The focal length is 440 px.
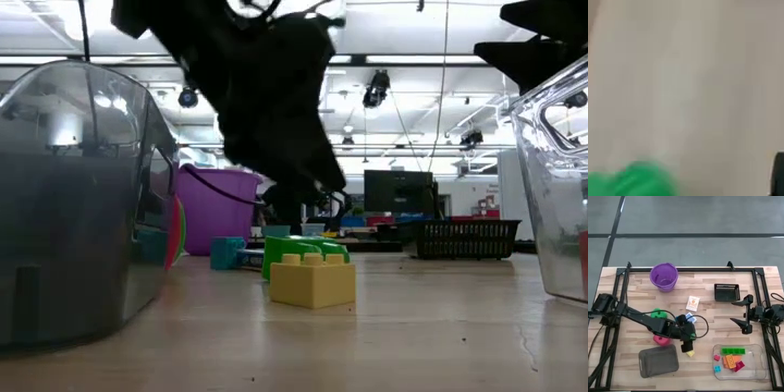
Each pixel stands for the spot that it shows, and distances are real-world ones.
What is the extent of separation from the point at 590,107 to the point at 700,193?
5.9 centimetres

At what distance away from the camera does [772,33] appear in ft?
0.702

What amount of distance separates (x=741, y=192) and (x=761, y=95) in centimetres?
4.5

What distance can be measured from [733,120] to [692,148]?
0.022 m

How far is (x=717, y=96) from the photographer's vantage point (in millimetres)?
197

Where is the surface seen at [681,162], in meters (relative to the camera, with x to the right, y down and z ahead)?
(-0.002, 0.027, 0.184)

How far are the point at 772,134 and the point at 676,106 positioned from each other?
0.043m

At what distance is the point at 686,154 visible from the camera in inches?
7.31

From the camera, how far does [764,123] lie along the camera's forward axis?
0.644ft

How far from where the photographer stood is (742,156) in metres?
0.189

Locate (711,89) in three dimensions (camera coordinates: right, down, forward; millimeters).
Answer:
(11, -4, 198)

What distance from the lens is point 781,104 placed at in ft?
0.659

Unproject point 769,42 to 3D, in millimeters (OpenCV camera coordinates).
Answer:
(38, -26, 212)

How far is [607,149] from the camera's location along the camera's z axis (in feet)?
0.594

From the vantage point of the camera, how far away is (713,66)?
20.2cm

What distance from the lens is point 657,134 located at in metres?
0.187

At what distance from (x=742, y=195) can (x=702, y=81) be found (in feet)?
0.170
